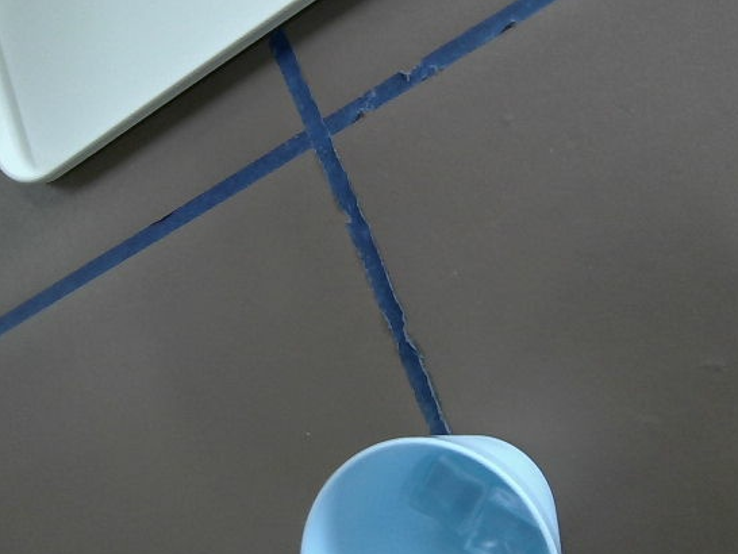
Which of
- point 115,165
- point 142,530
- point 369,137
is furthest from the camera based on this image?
point 115,165

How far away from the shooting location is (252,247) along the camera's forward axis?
305 millimetres

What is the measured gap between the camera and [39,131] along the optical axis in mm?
363

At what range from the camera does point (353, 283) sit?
283mm

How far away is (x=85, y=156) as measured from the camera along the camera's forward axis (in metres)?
0.343

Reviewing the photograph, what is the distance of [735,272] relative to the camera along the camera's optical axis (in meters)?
0.225

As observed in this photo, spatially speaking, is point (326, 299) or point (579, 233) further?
point (326, 299)

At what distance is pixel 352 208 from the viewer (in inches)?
11.29

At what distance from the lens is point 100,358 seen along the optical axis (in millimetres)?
334

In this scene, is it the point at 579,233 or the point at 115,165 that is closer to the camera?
the point at 579,233

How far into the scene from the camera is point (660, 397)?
0.758 ft

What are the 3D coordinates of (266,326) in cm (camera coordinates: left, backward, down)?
(4.8, -29.8, 2.3)

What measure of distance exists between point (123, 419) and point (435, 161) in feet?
0.674

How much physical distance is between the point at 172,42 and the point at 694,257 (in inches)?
10.69

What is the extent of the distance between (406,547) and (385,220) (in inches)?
5.33

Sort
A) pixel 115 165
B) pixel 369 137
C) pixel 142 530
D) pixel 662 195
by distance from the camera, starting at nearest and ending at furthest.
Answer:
pixel 662 195
pixel 369 137
pixel 142 530
pixel 115 165

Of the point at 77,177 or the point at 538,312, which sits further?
the point at 77,177

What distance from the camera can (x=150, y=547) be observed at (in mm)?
312

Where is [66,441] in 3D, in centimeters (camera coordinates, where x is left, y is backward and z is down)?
(16.1, -33.8, 8.8)

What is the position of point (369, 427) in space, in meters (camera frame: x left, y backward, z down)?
(0.000, -0.274, 0.066)

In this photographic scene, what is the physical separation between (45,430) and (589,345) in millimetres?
287

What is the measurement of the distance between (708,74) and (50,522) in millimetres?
379

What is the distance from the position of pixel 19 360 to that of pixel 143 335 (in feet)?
0.287
